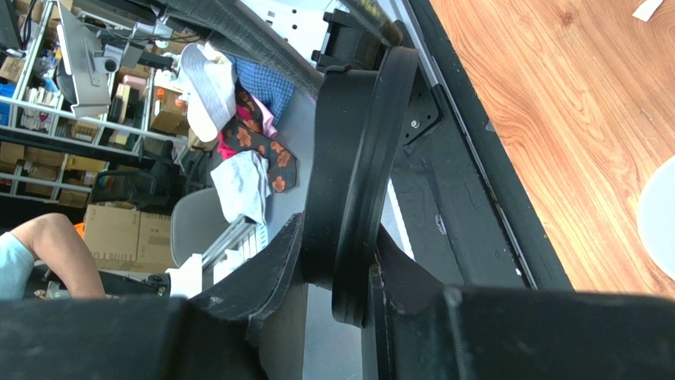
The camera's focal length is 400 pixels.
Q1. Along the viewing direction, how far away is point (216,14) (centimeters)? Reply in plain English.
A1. 12.2 cm or so.

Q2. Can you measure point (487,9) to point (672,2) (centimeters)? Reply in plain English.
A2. Just about 19.0 cm.

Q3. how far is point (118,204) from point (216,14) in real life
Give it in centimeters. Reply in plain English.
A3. About 413.2 cm.

